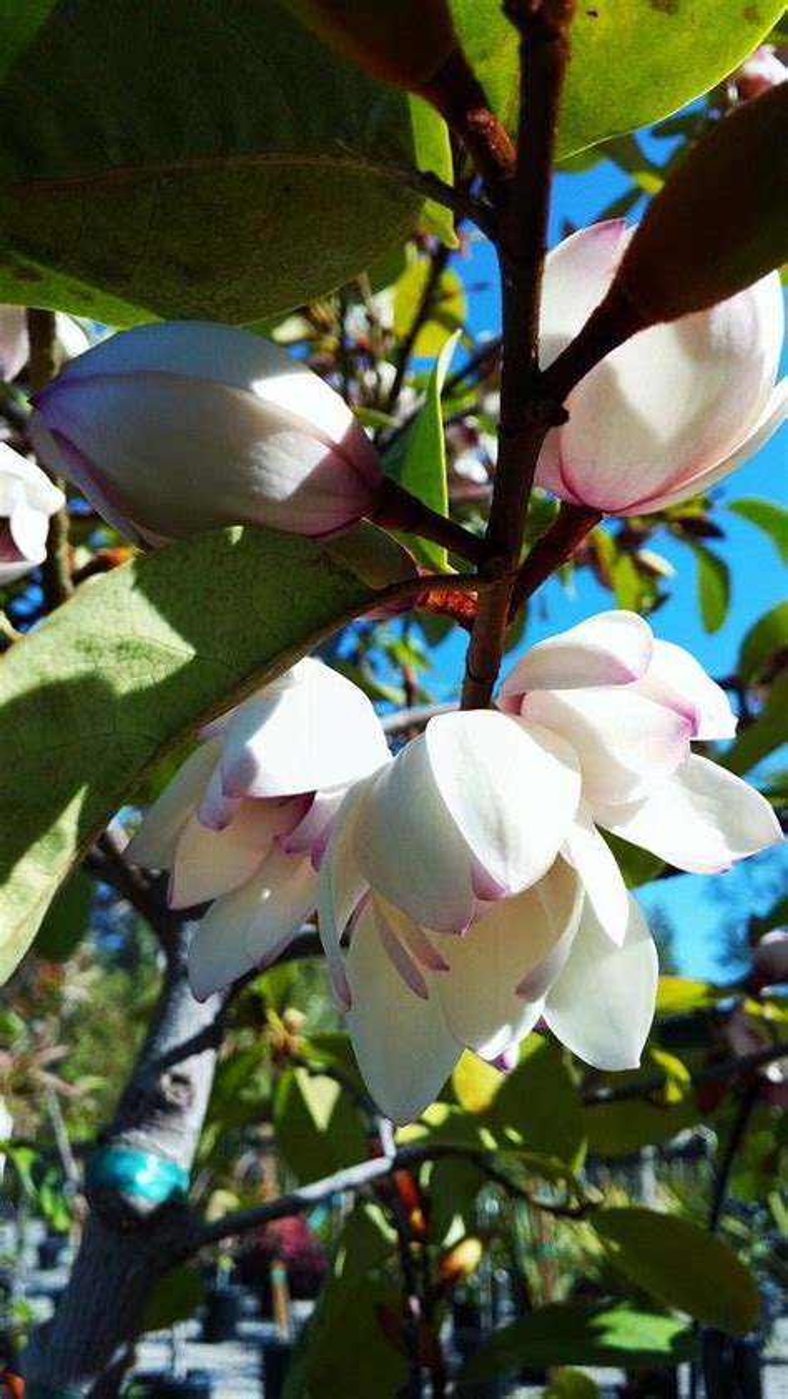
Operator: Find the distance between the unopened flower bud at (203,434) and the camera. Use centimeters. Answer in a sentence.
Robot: The unopened flower bud at (203,434) has a depth from the camera of 22.0 centimeters.
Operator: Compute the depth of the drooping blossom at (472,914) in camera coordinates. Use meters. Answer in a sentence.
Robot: Seen from the camera, the drooping blossom at (472,914) lies at a depth of 0.225 meters.
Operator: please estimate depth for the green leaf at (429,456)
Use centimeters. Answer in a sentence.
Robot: In this image, the depth of the green leaf at (429,456) is roughly 28.0 centimeters.
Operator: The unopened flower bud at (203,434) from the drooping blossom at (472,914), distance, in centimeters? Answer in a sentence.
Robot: The straight-line distance between the unopened flower bud at (203,434) and the drooping blossom at (472,914) is 6.2 centimeters.
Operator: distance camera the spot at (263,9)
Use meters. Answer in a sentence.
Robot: The camera is separated from the spot at (263,9) by 0.238 meters.
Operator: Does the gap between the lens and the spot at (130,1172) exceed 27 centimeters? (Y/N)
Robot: Y.
